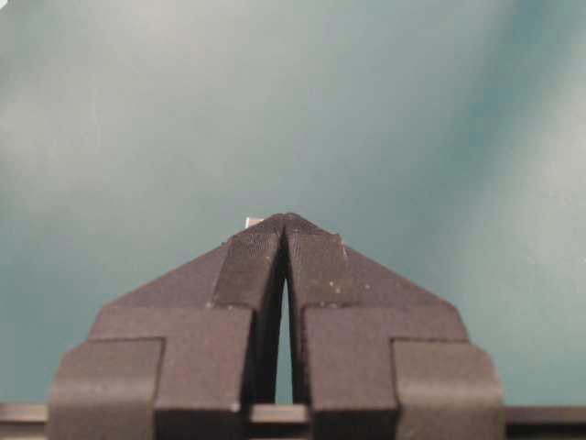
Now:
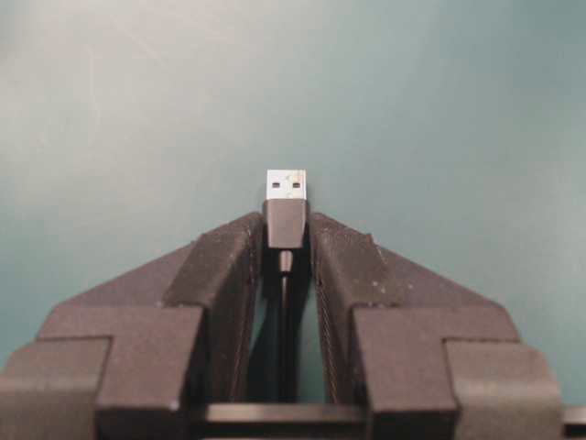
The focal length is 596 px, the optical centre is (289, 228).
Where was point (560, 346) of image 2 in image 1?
hidden
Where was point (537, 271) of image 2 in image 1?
hidden
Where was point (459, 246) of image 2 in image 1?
hidden
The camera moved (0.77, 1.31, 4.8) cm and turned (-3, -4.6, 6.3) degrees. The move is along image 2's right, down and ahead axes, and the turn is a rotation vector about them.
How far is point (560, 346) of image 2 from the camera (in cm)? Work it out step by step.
Match in image 1: hidden, so can't triangulate
Estimated depth ≈ 14.7 cm
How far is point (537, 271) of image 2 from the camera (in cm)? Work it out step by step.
Match in image 1: hidden, so can't triangulate
Estimated depth ≈ 15.4 cm
